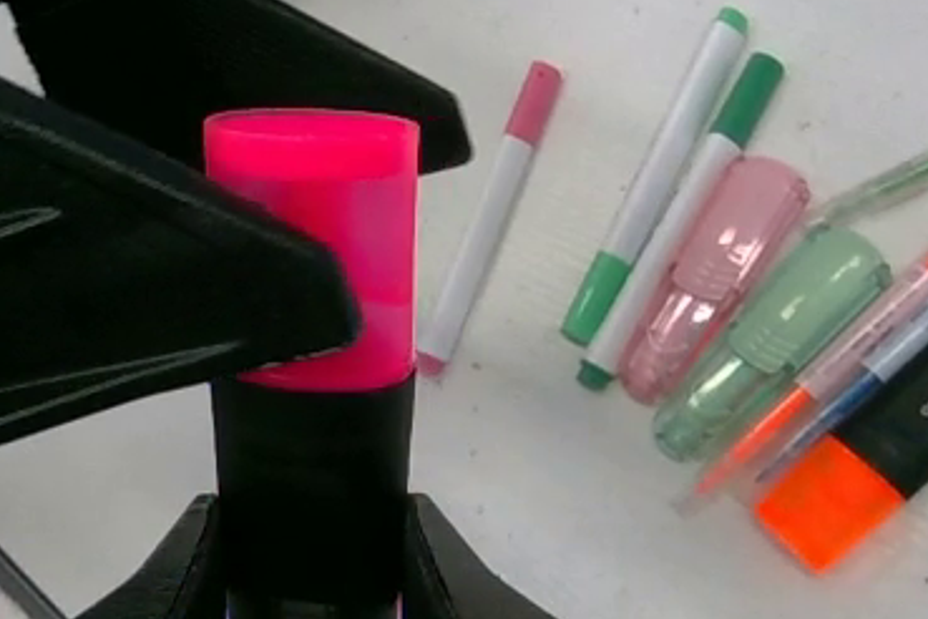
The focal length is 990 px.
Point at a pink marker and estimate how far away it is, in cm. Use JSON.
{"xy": [534, 109], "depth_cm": 36.1}
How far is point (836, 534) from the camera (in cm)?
27.9
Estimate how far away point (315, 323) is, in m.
0.110
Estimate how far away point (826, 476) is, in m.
0.282
